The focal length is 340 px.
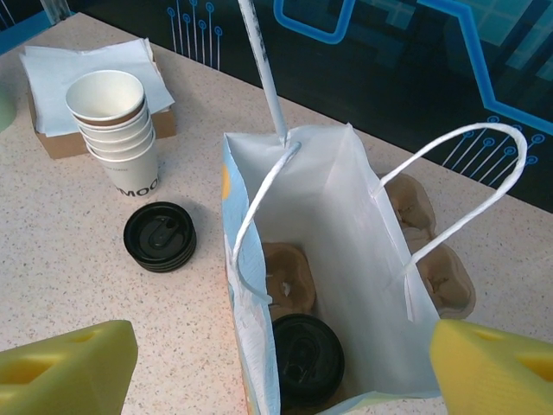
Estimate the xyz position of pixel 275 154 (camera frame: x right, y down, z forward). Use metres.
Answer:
(-0.002, -0.049, 0.291)

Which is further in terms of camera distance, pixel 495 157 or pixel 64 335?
pixel 495 157

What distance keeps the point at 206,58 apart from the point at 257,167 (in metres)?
0.53

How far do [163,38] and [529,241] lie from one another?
2.687 feet

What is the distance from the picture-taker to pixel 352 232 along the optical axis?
12.23 inches

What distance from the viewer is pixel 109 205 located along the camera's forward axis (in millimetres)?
518

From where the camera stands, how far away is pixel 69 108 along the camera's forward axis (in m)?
0.38

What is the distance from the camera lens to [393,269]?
0.813ft

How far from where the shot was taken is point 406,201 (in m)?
0.50

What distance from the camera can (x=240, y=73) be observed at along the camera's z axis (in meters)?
0.71

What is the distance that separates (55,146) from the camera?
0.53m

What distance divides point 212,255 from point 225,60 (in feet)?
1.40

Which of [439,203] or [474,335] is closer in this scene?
[474,335]

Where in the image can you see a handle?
[497,129]

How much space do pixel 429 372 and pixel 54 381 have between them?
0.22 metres

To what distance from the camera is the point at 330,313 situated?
40.2 centimetres

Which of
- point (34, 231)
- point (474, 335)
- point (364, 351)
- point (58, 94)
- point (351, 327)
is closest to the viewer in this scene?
point (474, 335)

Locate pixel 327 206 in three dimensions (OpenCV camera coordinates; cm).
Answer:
(5.3, -0.5, 36.0)
